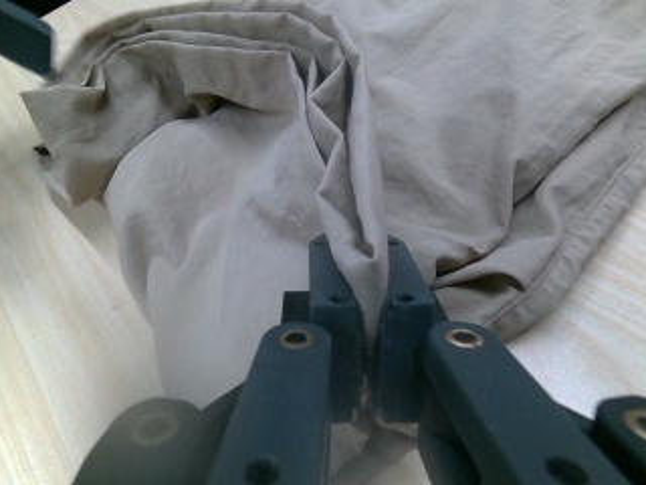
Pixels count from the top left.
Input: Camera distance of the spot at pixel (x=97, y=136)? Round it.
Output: About 22 cm
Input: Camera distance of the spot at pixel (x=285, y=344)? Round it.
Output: About 7 cm
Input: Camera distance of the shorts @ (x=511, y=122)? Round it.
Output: About 17 cm
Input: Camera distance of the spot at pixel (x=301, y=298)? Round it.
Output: About 9 cm
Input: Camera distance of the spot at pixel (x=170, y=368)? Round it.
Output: About 15 cm
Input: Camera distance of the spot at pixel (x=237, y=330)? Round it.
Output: About 14 cm
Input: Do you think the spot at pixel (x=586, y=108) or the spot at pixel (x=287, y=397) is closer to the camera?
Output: The spot at pixel (x=287, y=397)
